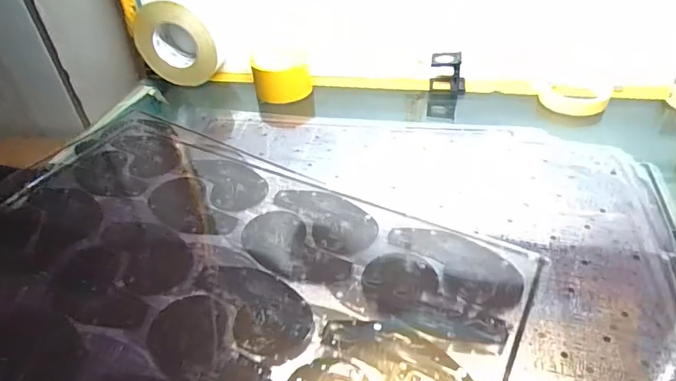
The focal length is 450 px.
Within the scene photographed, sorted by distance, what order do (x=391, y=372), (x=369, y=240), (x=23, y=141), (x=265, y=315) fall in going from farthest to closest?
(x=23, y=141)
(x=369, y=240)
(x=265, y=315)
(x=391, y=372)

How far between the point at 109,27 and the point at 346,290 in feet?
3.011

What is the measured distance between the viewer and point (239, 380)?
1.153ft

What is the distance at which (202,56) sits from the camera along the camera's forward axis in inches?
29.20

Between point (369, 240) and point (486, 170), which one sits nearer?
point (369, 240)

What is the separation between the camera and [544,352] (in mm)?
368

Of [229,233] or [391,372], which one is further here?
[229,233]

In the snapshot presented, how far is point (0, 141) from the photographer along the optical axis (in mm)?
988

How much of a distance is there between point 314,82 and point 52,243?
0.450 m

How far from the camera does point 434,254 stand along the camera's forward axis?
1.464 ft

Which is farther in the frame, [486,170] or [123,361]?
[486,170]

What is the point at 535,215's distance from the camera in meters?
0.494

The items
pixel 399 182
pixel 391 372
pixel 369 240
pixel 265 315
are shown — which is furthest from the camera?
pixel 399 182

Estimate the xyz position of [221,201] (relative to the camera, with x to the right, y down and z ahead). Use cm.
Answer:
(-13.8, 1.3, 53.0)

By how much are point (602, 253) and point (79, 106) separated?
3.377ft

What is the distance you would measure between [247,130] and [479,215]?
1.131ft

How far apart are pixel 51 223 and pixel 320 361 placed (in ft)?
1.194

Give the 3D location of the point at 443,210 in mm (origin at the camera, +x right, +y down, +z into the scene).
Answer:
(115, 22, 501)

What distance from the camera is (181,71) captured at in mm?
771

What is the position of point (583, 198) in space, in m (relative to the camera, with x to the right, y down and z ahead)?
(0.272, 0.009, 0.512)

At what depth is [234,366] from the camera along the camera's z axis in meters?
0.361

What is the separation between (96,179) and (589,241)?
57.6 cm

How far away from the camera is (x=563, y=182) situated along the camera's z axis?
0.534 m
